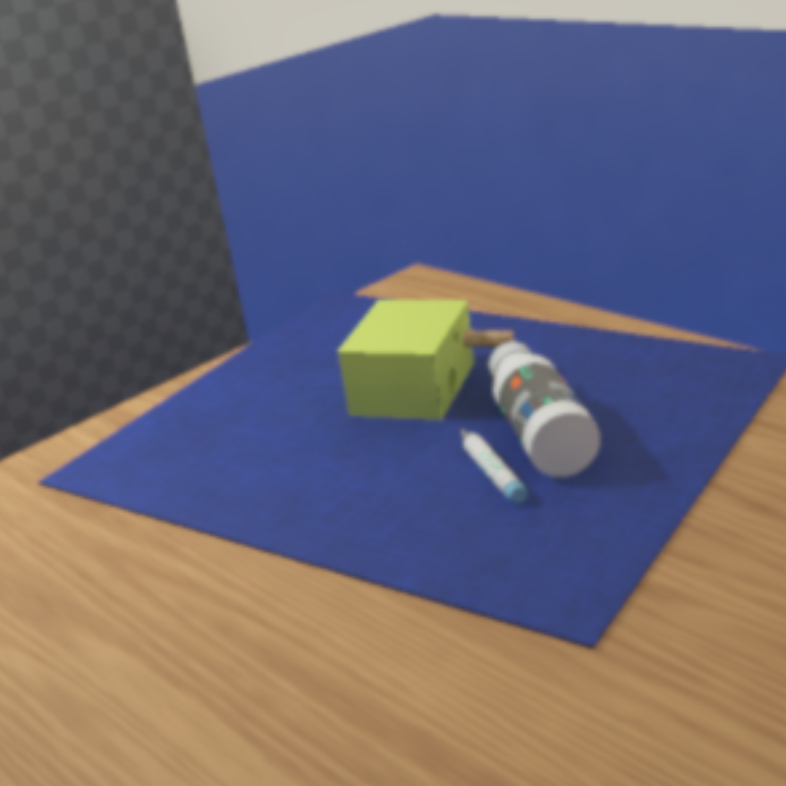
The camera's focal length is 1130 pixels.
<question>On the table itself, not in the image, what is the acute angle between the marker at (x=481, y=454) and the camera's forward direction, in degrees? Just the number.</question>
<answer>15</answer>
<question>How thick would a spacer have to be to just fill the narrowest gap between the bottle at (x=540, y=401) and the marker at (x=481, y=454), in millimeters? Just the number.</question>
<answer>14</answer>
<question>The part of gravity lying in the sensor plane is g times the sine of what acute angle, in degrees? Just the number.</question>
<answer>63</answer>
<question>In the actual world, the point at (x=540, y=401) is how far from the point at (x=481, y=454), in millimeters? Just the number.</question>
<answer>50</answer>
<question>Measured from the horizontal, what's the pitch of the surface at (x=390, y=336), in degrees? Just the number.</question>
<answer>0</answer>
